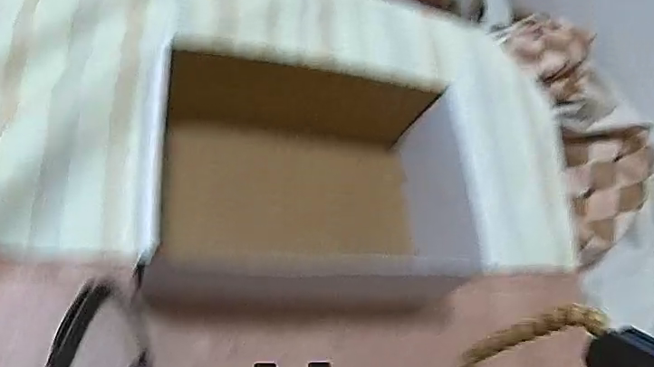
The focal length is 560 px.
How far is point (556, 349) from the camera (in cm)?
36.9
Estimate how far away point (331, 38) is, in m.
0.41
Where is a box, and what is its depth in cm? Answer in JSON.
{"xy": [315, 188], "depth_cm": 34.7}
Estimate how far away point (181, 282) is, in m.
0.26
